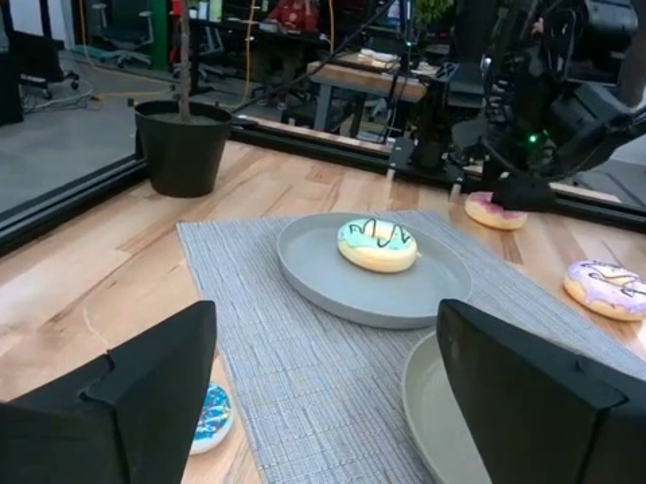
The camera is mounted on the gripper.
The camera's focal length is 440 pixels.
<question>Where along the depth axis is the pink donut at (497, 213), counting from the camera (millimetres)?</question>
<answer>616 mm</answer>
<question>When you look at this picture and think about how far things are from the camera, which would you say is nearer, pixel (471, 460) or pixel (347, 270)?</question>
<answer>pixel (471, 460)</answer>
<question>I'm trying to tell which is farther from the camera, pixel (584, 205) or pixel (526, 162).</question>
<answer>pixel (584, 205)</answer>
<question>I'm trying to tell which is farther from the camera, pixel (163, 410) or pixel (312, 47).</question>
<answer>pixel (312, 47)</answer>
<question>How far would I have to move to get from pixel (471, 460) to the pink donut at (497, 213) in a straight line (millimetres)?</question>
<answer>415 mm</answer>
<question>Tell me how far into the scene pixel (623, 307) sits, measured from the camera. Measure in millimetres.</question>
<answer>447 mm</answer>
